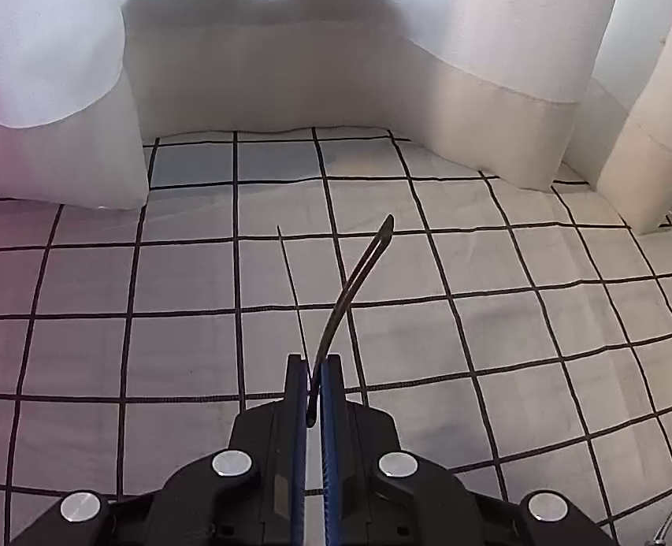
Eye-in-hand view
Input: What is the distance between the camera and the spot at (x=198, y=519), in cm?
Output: Approximately 6.4 cm.
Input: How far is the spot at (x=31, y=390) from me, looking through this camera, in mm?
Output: 164 mm from the camera.
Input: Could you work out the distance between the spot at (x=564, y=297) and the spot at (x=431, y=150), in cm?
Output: Approximately 11.6 cm.
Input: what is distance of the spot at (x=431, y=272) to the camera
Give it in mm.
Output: The depth is 225 mm.
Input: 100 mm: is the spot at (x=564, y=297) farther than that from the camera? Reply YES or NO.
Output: YES
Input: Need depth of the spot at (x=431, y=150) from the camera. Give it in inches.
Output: I'd estimate 10.9 in.
